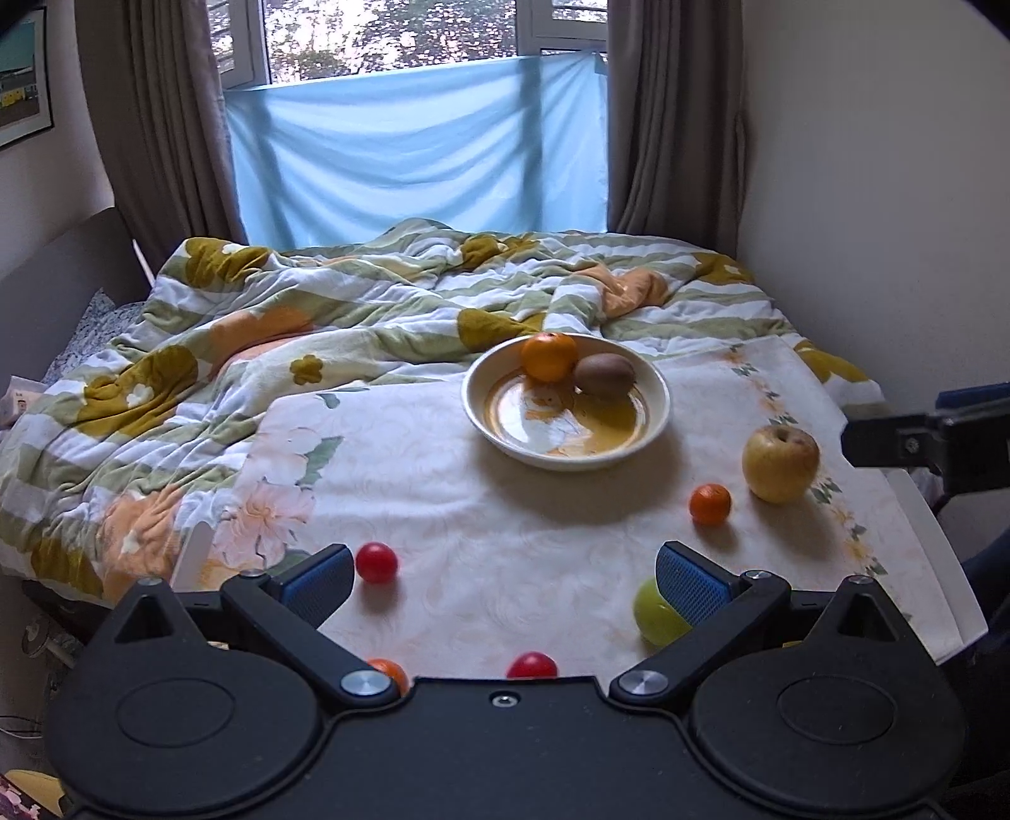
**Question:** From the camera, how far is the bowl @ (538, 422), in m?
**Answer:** 0.437 m.

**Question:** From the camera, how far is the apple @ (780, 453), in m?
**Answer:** 0.329 m.

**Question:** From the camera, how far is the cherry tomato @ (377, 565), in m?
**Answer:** 0.313 m.

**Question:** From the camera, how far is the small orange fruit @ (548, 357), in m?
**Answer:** 0.451 m.

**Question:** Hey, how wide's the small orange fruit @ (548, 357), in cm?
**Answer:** 5.7 cm.

